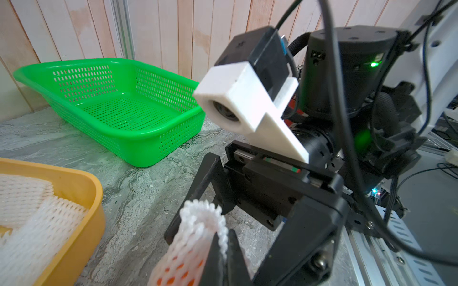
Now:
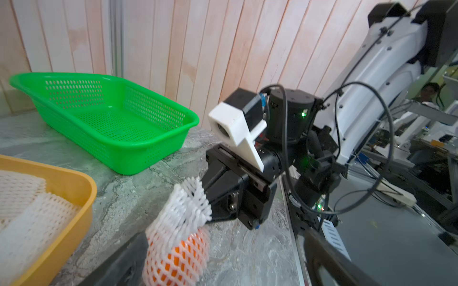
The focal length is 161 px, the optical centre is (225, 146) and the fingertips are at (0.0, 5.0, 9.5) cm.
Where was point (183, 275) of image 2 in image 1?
out of view
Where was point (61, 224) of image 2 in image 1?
[70, 232]
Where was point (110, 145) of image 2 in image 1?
[117, 137]
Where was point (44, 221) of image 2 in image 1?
[51, 230]
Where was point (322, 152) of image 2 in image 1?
[398, 125]
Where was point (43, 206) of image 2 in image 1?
[49, 213]
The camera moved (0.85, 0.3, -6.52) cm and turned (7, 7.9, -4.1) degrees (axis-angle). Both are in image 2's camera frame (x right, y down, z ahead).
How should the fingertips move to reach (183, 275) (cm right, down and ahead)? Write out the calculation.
Match in image 1: out of view, so can't triangulate
Estimated depth ≈ 13.9 cm
Right of the camera ≈ -3.6 cm
Down from the camera ≈ 10.5 cm
From the fingertips = (right, down, depth) - fingertips = (-3.6, 10.5, 13.9) - (0.0, 5.0, 9.5) = (-3.6, 5.5, 4.4) cm
Would the fingertips close on that exact spot? no
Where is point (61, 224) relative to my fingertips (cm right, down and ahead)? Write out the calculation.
Match in image 1: (70, 232)
Lens distortion: small
Without the rotation = (70, 232) rotated by (-7, -7.9, 4.1) degrees = (-5, 262)
Shift in x = -5 - 61 = -66 px
Pixels from centre = -5 - 225 = -230 px
Depth = (focal length · move right - pixels from centre · move ahead) / shift = (161 · 0.85 - (-230) · (-6.52)) / (-66) = (136.85 - 1499.6) / (-66) = -1362.75 / (-66) = 20.6 cm
Right of the camera ≈ -21.0 cm
Down from the camera ≈ 9.4 cm
From the fingertips = (right, down, depth) - fingertips = (-21.0, 9.4, 20.6) - (0.0, 5.0, 9.5) = (-21.0, 4.4, 11.1) cm
Would the fingertips close on that exact spot? no
